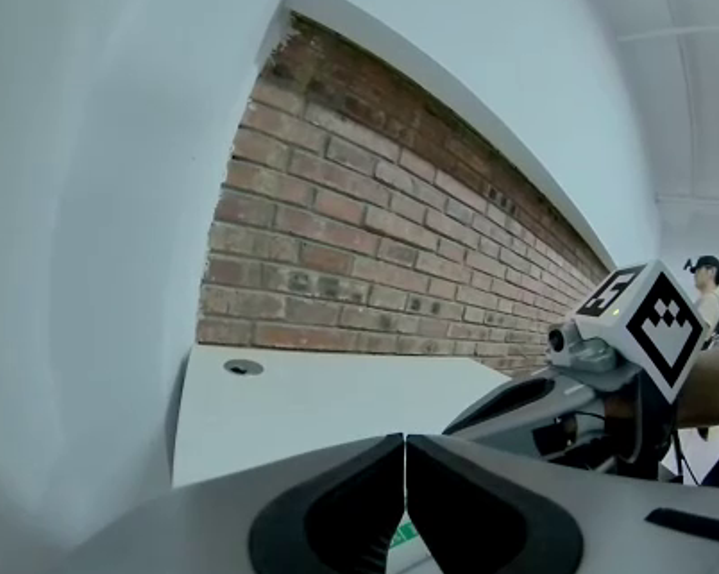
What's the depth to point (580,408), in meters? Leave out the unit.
0.119

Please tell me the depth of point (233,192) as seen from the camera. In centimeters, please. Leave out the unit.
49.4

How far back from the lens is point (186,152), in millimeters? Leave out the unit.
290

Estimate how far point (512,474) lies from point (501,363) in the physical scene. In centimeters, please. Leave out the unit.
115.0

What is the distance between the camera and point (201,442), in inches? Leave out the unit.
9.8

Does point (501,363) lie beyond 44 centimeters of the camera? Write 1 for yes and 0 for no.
1

